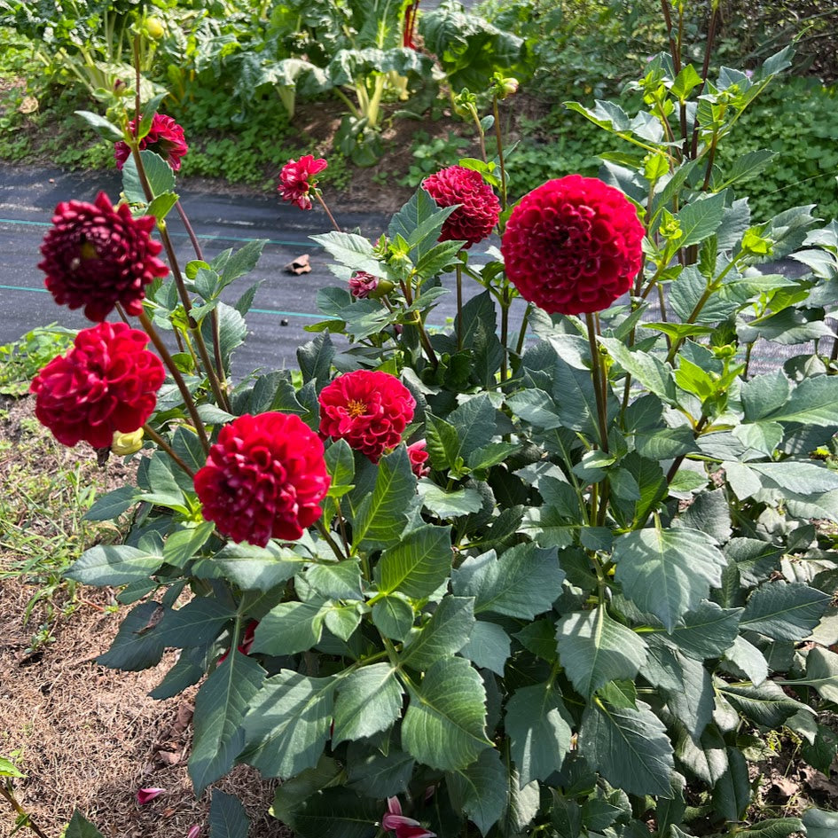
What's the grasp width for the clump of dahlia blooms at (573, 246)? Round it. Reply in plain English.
It's about 10 centimetres across.
